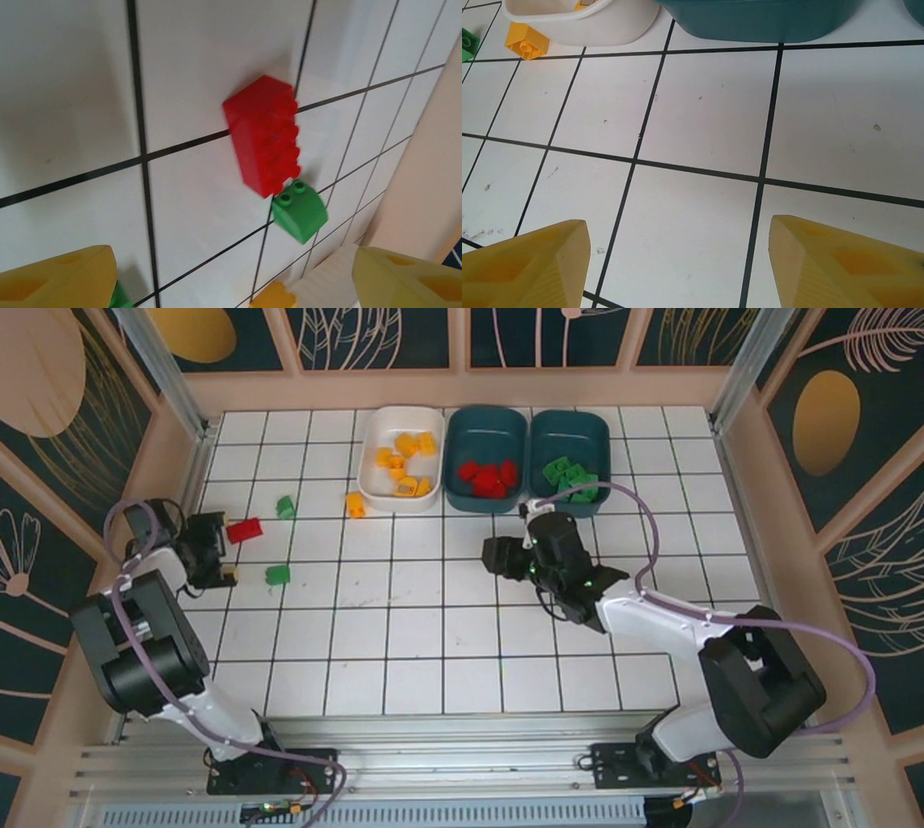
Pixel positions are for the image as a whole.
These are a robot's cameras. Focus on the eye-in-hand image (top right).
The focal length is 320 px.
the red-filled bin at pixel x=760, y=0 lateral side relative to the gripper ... right
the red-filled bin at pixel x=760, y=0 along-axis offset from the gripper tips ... 0.12 metres
